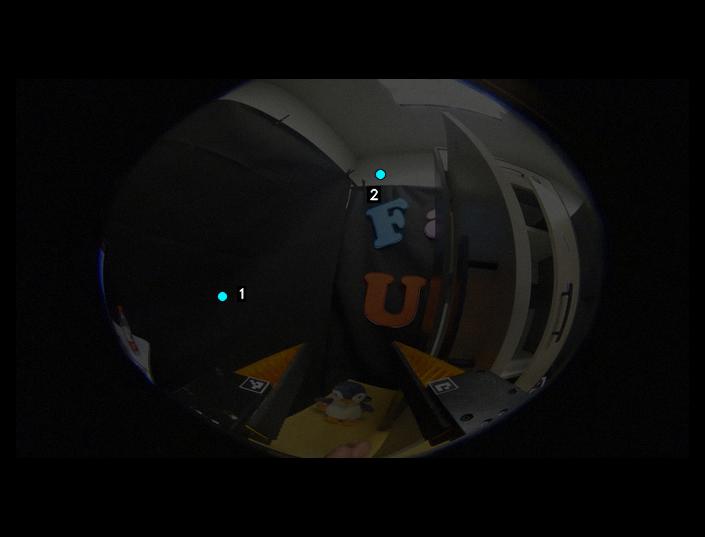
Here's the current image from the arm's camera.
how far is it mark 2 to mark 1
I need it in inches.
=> 73 inches.
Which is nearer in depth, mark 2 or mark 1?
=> Mark 1.
